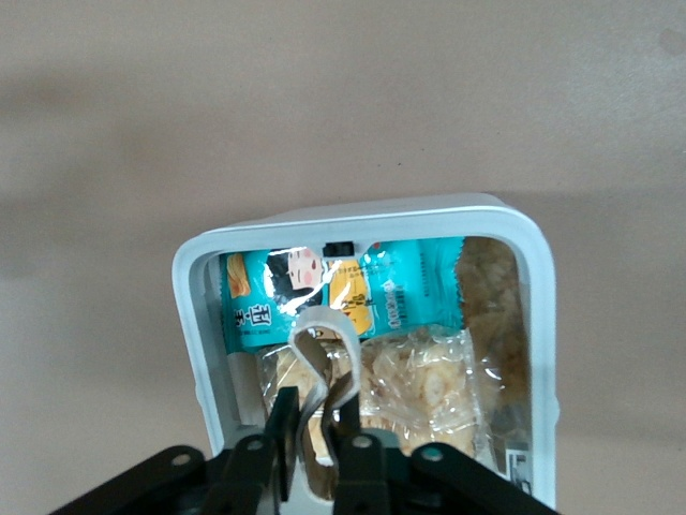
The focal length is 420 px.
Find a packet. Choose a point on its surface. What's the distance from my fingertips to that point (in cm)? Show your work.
Where the fingertips would meet: at (318, 410), depth ≈ 16.4 cm
Packet: at (401, 284), depth ≈ 16.9 cm
Ahead = object depth − fingertip depth = 16.9 − 16.4 = 0.5 cm
Right of the fingertips ≈ 3.4 cm
Down from the fingertips ≈ -4.9 cm
Distance = √(ahead² + right² + down²) = √(0.5² + 3.4² + (-4.9)²) = 6.0 cm
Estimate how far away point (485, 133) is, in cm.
24.5
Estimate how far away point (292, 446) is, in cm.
13.8
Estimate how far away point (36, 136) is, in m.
0.330
